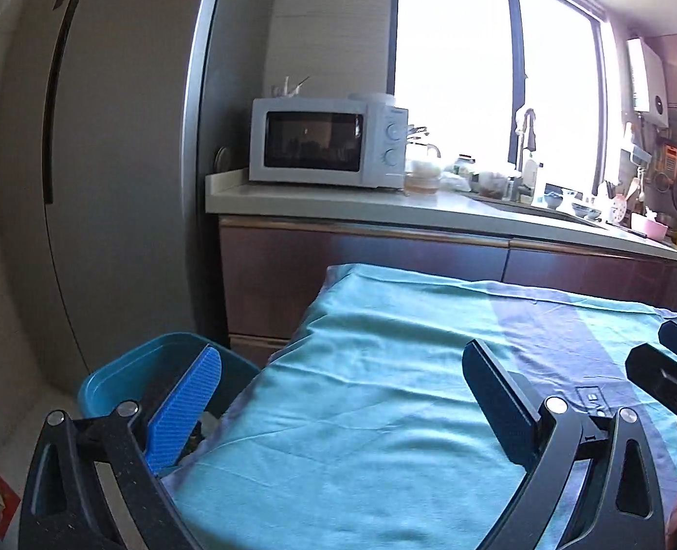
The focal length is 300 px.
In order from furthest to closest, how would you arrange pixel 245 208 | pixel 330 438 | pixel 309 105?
pixel 309 105 > pixel 245 208 > pixel 330 438

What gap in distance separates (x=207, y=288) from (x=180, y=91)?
17.87 inches

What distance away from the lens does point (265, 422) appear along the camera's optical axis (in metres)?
0.196

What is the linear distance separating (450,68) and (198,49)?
1101 millimetres

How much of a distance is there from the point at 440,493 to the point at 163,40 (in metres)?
0.785

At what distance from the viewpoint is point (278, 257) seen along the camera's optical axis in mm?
662

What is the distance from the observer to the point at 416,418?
20.7cm

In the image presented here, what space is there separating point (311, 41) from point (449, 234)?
926 mm

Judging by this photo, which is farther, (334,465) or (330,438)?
(330,438)

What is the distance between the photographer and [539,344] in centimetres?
29.5

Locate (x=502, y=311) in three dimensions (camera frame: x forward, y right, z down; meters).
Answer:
(0.373, 0.229, 0.053)

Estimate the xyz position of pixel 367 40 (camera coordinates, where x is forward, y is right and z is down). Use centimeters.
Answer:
(90.9, 11.1, -91.8)

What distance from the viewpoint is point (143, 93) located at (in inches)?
16.96

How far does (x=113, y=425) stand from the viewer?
5.5 centimetres

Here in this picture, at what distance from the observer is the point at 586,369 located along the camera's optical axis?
0.242m

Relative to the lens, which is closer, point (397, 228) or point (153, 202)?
point (153, 202)

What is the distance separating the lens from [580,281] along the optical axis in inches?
27.74

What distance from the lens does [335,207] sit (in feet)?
2.057

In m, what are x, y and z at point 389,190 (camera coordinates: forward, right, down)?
(0.862, 0.152, -0.252)

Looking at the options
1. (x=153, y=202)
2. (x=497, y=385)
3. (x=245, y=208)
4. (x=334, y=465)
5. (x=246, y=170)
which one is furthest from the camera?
(x=246, y=170)

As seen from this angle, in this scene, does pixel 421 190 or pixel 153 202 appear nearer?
pixel 153 202

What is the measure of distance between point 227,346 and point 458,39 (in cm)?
156.8

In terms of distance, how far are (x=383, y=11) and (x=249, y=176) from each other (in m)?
0.903
